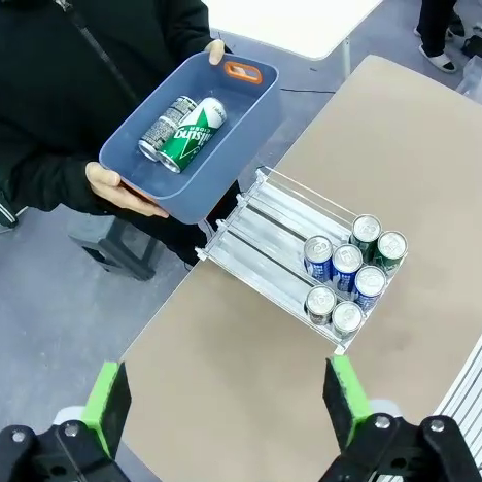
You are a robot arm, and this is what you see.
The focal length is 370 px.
### How broad is the green can at (201, 124) in metres? Digits only.
0.051

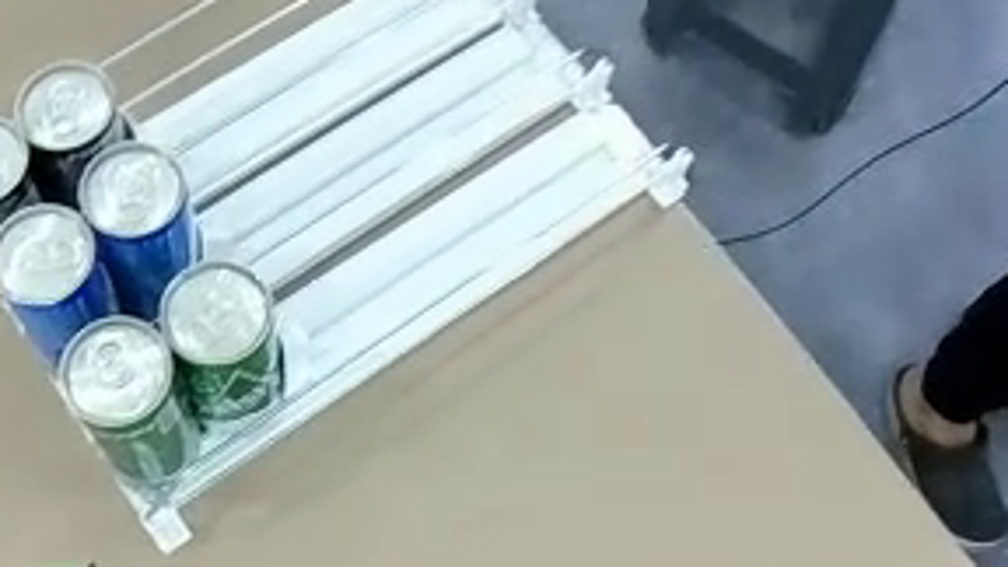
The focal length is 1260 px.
### How broad is the Pepsi can at (47, 274) in metres? Digits only.
0.050

